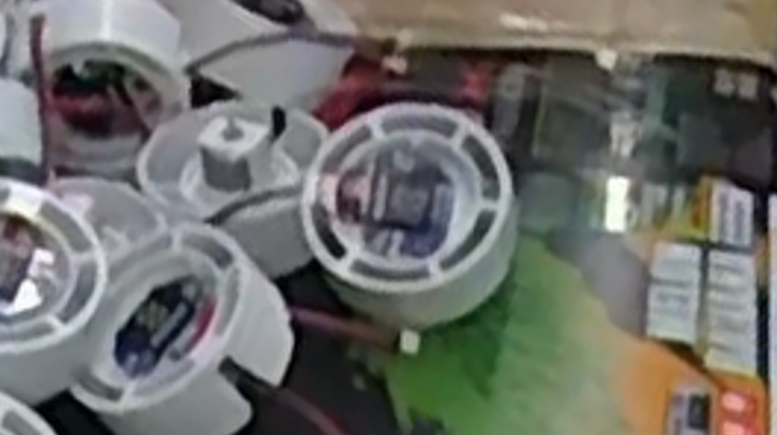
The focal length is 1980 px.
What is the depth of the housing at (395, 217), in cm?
52.9
